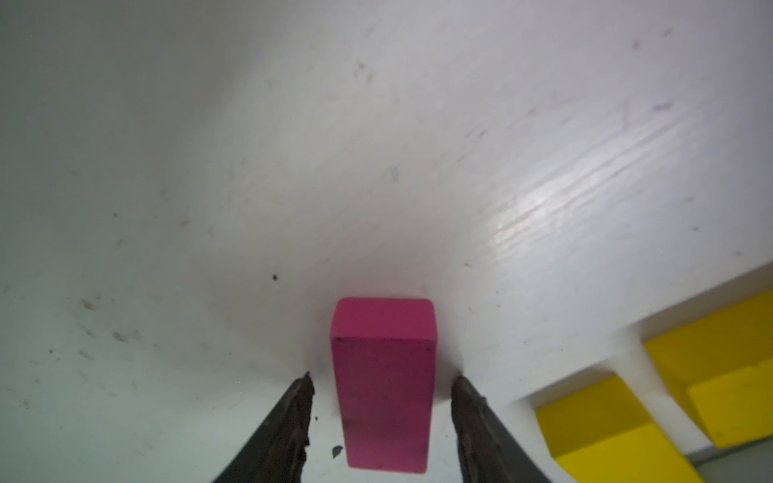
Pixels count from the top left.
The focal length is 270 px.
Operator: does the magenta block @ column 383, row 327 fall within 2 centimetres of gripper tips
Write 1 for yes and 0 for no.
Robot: 0
